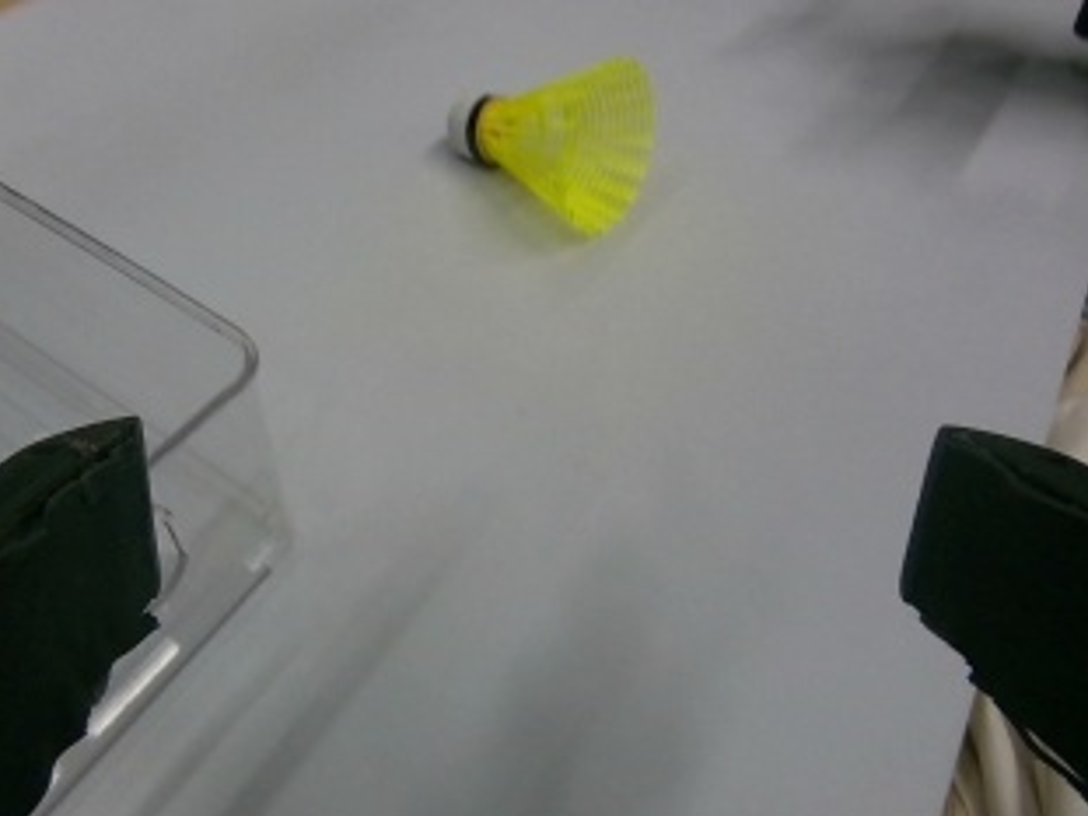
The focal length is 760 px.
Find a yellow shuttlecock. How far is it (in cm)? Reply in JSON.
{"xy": [564, 134], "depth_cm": 28.3}
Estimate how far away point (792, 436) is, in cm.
24.7
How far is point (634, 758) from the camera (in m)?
0.186
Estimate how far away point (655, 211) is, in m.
0.311
